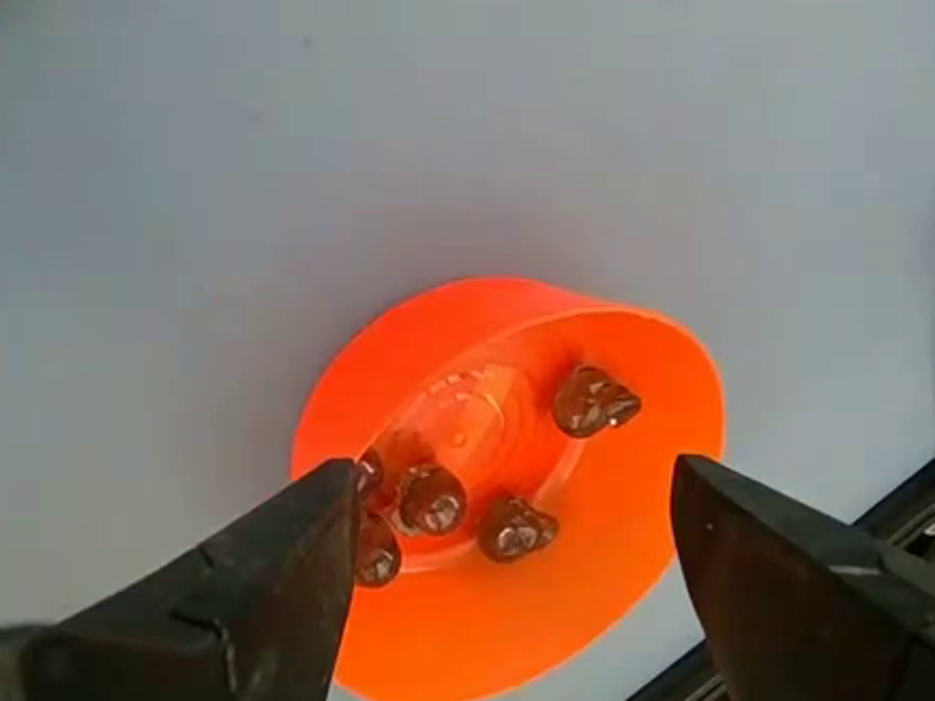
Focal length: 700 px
Given the wrist camera frame, should the end effector be moved up or down to point directly at the red bowl near x=625, y=579? Reply in plain English. As shown by the wrist cam, the gripper reaches the red bowl near x=625, y=579 in aim by moving down.
I need the approach-axis distance from the fingertips to the red bowl near x=625, y=579. No need to be exact. Reply in plain English. Along where the gripper points, the separation between its tips and the red bowl near x=625, y=579 is 3 inches.
